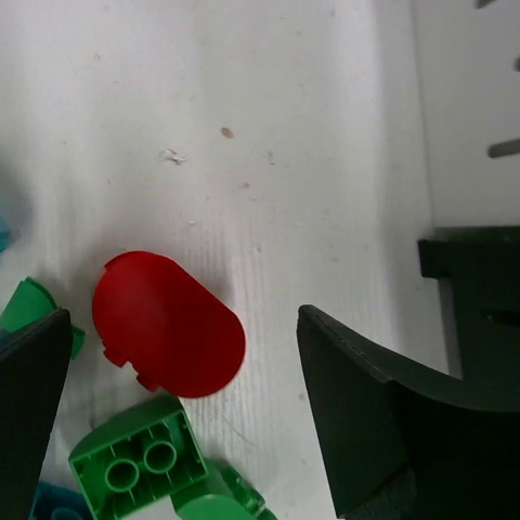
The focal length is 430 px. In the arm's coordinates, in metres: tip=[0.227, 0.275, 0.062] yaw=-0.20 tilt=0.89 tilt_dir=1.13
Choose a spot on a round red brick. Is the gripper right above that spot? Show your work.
Round red brick: pixel (166, 336)
Where the gripper would land: (179, 315)
Offset right in the picture: about -0.005 m
Offset up in the picture: about -0.007 m
Picture right, in the arm's axes = (cos(yaw), sin(yaw)) = (cos(-0.20), sin(-0.20)) = (0.980, -0.199)
Picture up, in the arm's axes = (-sin(yaw), cos(yaw)) = (0.199, 0.980)
Move = offset right * picture right + offset up * picture up = -0.005 * (0.980, -0.199) + (-0.007) * (0.199, 0.980) = (-0.006, -0.006) m
Target = tip + move = (0.227, 0.275) + (-0.006, -0.006) = (0.221, 0.269) m
Distance to move = sqrt((-0.006)^2 + (-0.006)^2) = 0.008 m
Lined up (within 0.02 m)? 0.008 < 0.02, so yes
